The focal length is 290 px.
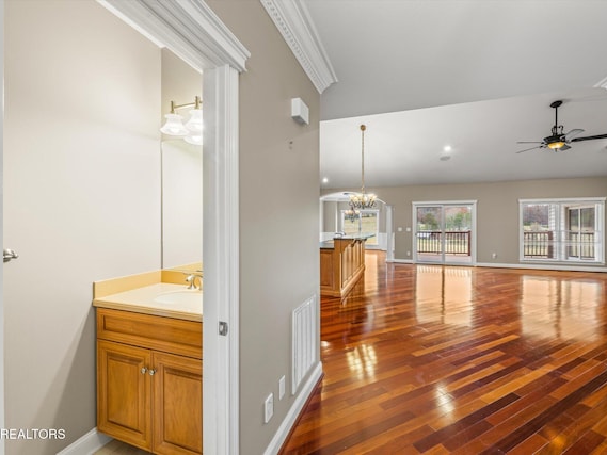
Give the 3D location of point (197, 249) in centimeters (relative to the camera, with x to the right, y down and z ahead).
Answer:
(-86, 18, 239)

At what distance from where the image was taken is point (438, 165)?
7725 mm

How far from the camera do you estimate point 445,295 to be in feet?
16.9

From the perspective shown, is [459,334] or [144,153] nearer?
[144,153]

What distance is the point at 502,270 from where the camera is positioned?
7.80 metres

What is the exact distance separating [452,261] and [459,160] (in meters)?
3.20

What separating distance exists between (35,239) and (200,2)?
1477 millimetres

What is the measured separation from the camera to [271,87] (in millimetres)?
1605

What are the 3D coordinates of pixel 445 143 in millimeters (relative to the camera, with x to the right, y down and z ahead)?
(3322, -1967, 6637)

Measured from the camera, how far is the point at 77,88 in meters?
1.74

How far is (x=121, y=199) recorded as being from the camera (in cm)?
198

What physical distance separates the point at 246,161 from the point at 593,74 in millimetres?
2967

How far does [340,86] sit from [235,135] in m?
1.67

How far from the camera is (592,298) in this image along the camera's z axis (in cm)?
484

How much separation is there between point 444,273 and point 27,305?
7.76 meters

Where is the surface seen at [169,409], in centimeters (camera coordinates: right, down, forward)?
(-71, 97, 156)

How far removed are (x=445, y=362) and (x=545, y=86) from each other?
2.62m

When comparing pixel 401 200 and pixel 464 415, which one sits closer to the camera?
pixel 464 415

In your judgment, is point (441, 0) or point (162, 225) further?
point (162, 225)

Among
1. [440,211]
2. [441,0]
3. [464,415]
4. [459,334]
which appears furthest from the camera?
[440,211]

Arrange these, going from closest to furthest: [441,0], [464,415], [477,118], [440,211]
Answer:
[441,0]
[464,415]
[477,118]
[440,211]

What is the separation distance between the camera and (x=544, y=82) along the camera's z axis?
2363mm

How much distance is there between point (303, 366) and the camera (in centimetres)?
210
